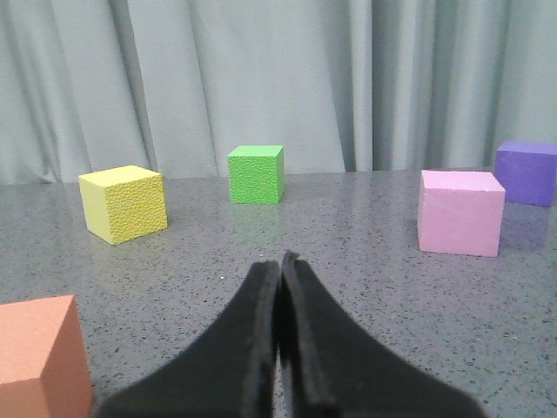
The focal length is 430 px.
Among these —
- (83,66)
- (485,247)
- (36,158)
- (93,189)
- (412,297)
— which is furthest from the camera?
(36,158)

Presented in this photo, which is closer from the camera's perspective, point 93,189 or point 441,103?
point 93,189

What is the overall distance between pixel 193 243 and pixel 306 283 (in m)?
0.327

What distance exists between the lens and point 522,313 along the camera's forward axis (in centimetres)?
29.0

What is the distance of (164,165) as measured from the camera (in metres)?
0.645

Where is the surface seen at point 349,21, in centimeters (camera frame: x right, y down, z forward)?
(10.0, -24.0, 61.4)

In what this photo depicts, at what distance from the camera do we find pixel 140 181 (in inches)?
16.77

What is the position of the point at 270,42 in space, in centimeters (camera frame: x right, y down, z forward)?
(-1.3, -21.2, 61.6)

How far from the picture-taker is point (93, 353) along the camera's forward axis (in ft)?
0.867

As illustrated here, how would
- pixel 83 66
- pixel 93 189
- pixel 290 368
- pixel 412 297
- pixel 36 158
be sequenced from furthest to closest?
pixel 36 158 > pixel 83 66 > pixel 93 189 > pixel 412 297 > pixel 290 368

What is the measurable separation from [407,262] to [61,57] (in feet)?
1.795

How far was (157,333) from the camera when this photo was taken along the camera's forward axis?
0.920ft

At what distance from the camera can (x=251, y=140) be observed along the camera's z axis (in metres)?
0.654

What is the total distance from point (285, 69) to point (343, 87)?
9.2cm

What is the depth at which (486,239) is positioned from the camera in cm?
36.4

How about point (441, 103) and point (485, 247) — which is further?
point (441, 103)

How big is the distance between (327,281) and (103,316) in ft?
0.546

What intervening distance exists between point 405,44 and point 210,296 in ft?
1.568

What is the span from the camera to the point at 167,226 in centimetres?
46.1

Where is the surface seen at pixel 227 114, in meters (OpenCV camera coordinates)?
(-0.078, -0.113, 0.644)

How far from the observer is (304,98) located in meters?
0.633

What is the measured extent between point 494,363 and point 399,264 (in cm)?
12.4
